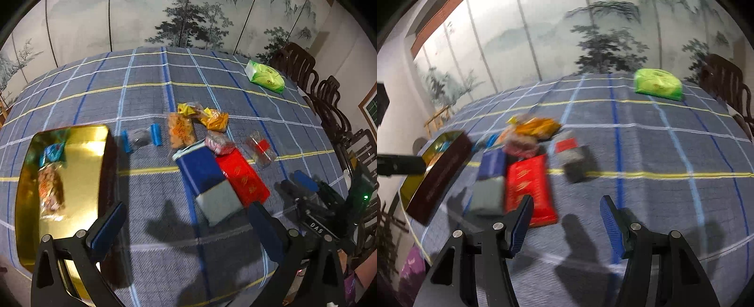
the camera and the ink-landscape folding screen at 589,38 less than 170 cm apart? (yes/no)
Yes
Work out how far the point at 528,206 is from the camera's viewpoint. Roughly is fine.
The camera is 10 cm from the point at 528,206.
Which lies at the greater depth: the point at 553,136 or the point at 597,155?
The point at 553,136 is the farther one.
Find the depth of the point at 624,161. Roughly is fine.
Roughly 18 cm from the viewpoint.
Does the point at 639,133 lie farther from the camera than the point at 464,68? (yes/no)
No
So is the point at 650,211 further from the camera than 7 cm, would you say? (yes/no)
Yes
